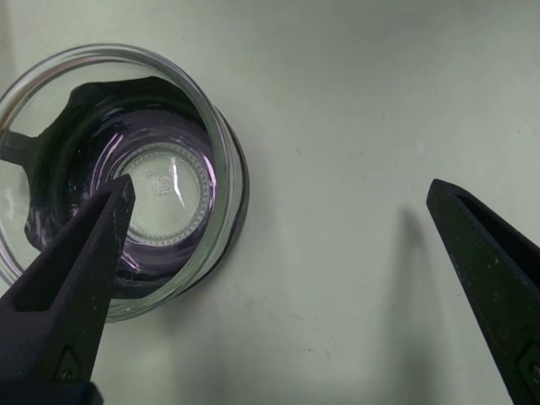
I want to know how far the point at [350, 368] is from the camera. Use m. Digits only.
0.142
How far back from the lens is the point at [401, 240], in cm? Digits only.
14.4
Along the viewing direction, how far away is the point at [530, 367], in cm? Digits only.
8.0
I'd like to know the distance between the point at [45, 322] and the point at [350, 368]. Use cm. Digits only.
10.7
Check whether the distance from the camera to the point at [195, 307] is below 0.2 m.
Yes.
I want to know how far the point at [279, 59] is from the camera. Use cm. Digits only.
15.4
